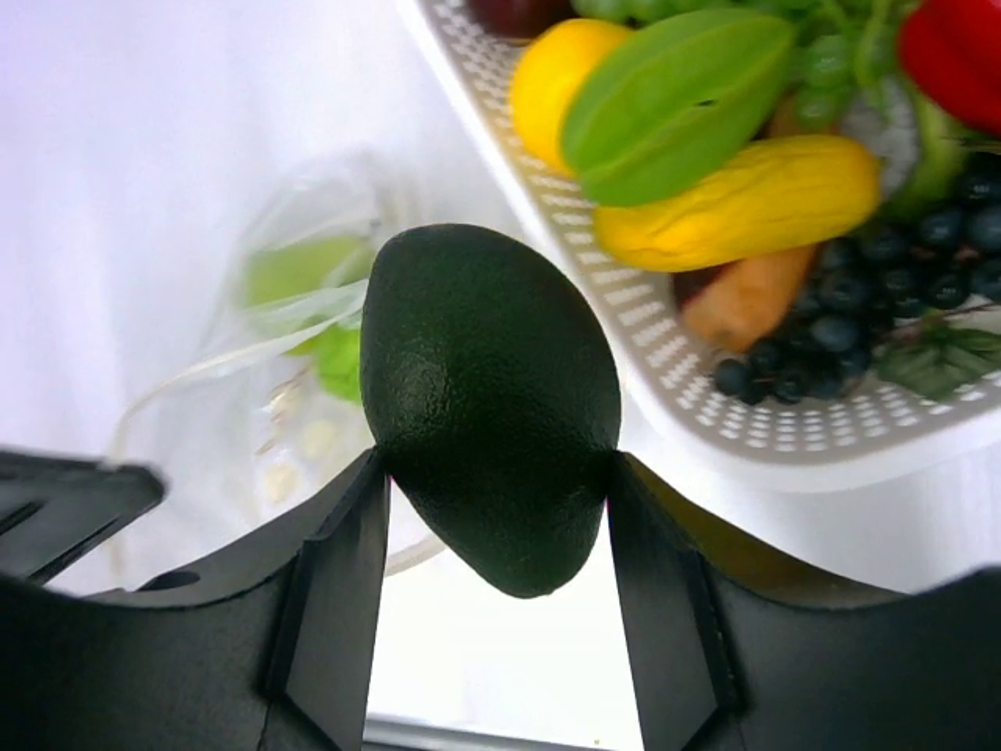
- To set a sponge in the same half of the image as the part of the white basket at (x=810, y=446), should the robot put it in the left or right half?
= right
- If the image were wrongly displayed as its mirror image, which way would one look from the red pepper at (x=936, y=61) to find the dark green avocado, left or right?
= right
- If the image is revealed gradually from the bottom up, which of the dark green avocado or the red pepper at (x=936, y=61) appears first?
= the dark green avocado
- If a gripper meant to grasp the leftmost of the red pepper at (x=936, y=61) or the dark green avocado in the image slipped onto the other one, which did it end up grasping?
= the red pepper
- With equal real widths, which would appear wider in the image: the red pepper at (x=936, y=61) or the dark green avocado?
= the dark green avocado
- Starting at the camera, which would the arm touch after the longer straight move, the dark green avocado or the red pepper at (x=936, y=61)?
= the red pepper
